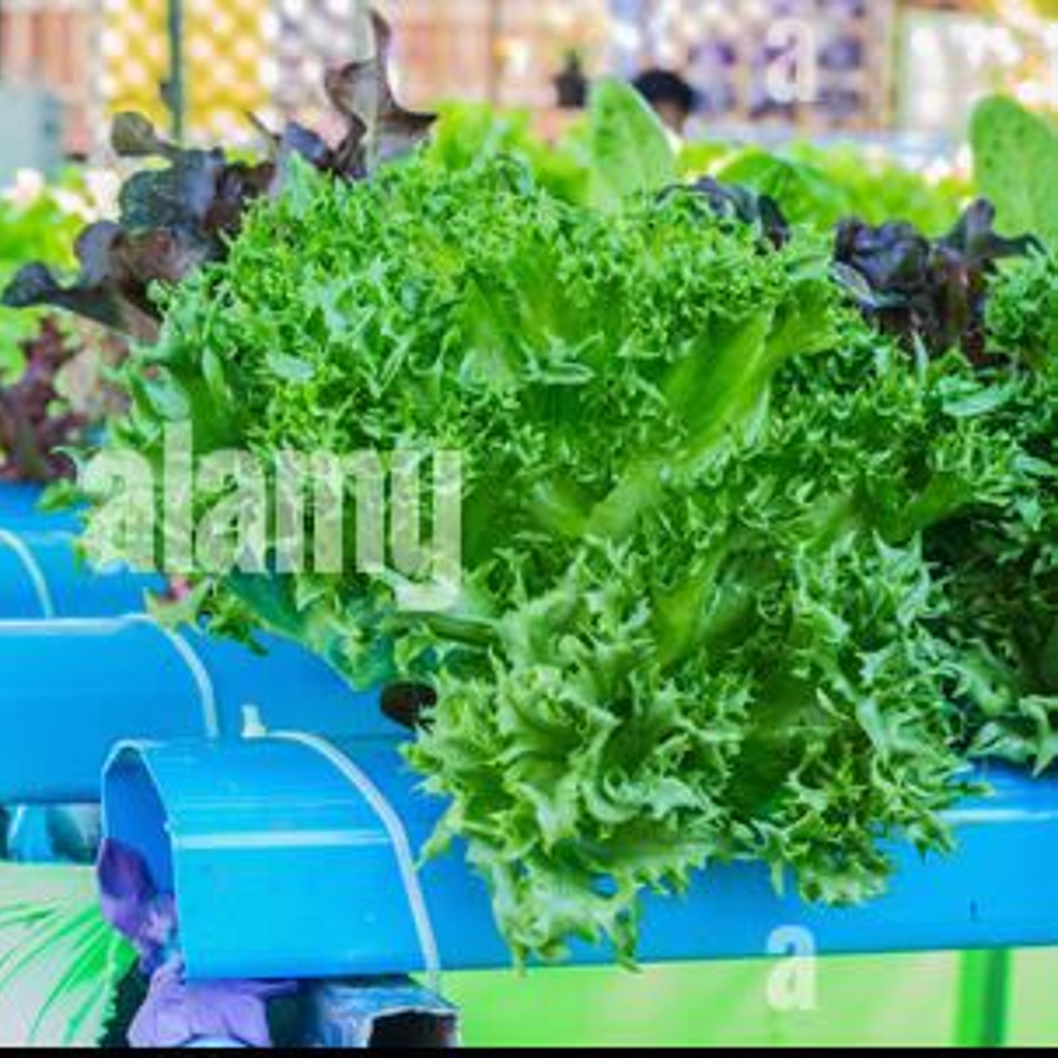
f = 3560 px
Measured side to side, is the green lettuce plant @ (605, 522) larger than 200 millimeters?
yep
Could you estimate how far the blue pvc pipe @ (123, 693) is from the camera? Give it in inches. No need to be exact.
49 inches
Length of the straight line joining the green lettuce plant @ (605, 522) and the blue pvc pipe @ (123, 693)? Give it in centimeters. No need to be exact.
22 centimeters
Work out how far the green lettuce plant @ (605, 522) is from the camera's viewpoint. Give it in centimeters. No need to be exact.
111 centimeters
